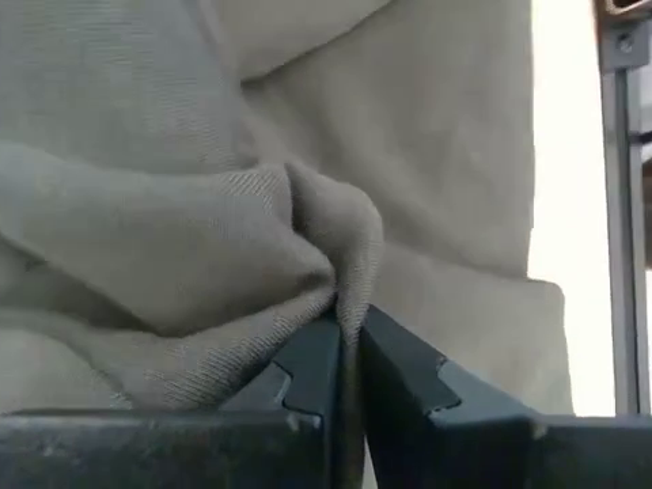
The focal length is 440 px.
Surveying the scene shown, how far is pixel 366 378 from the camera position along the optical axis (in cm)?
8.9

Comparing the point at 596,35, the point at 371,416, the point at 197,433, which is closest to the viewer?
the point at 197,433

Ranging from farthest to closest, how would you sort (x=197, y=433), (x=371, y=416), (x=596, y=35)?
(x=596, y=35) → (x=371, y=416) → (x=197, y=433)

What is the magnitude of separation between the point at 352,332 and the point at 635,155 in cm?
20.0

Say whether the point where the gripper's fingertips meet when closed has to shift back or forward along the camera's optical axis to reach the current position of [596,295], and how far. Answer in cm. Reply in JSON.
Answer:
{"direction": "forward", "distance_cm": 10.9}

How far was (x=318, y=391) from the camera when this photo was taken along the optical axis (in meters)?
0.06

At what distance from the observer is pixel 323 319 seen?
0.09m

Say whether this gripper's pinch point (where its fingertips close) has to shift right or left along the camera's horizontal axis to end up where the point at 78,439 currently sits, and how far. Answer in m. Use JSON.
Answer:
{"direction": "left", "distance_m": 0.026}

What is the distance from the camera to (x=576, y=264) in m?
0.21

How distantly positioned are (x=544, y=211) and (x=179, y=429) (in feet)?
0.69

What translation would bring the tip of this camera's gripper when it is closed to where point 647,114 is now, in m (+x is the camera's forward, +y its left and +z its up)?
(0.096, -0.141, 0.079)

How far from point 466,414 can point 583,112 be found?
0.20 metres

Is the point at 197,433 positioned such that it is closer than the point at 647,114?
Yes

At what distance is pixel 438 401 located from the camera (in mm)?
61

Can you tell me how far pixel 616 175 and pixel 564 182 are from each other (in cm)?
2.9

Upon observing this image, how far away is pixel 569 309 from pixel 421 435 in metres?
0.19

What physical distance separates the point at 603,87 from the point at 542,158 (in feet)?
0.15

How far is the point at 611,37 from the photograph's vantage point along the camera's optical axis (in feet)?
0.66

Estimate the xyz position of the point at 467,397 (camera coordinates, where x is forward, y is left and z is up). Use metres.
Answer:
(0.061, -0.020, -0.021)

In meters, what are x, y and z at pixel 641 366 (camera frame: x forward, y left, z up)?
(0.229, -0.161, -0.062)

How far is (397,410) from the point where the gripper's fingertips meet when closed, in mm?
40

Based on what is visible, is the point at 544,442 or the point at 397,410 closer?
the point at 544,442

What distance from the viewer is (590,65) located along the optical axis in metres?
0.20

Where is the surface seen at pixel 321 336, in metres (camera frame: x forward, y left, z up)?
(0.081, 0.001, -0.017)

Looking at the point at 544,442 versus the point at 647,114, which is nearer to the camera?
the point at 544,442

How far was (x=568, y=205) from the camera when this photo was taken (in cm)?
21.0

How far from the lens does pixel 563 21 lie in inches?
7.88
